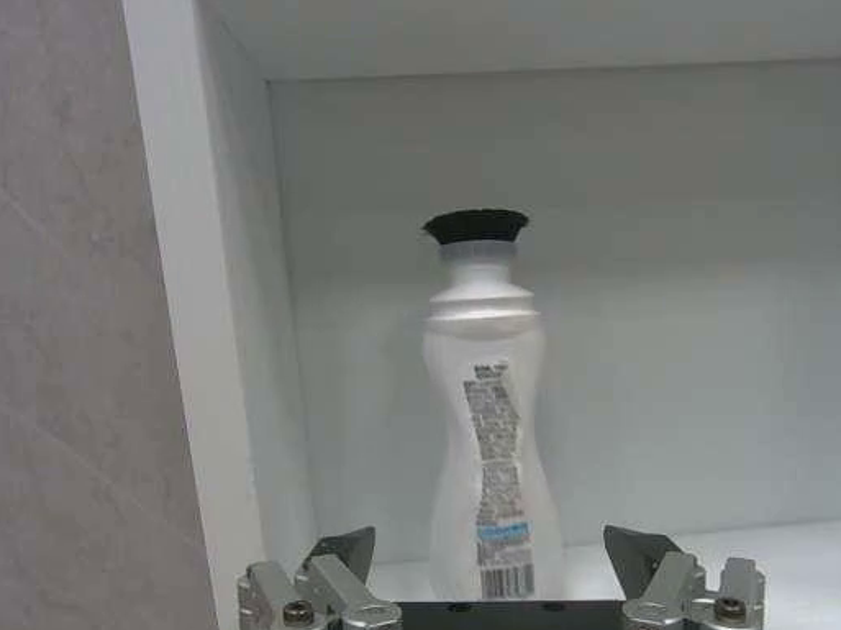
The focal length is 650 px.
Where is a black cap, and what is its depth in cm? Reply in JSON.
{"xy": [476, 223], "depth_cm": 21.4}
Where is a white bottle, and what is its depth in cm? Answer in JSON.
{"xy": [494, 527], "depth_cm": 21.9}
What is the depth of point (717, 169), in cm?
27.4
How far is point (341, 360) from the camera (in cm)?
27.5
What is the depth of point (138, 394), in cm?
27.6
